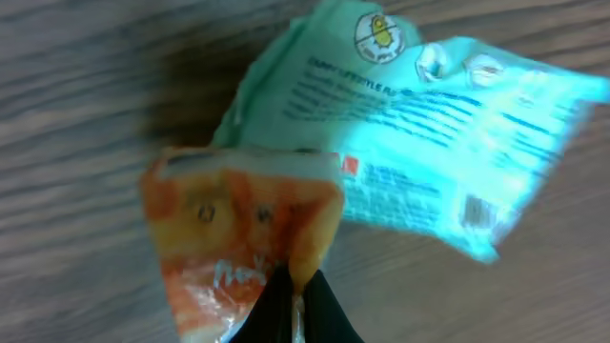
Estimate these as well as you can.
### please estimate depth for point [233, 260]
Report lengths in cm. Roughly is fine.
Roughly 9 cm.

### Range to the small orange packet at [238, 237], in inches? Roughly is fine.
It's about 4 in away.

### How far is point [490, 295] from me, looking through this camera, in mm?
Point [490, 295] sits about 178 mm away.

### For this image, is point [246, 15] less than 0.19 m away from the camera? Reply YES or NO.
YES

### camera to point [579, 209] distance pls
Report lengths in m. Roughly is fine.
Around 0.17 m.

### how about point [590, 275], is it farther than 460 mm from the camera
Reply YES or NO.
NO

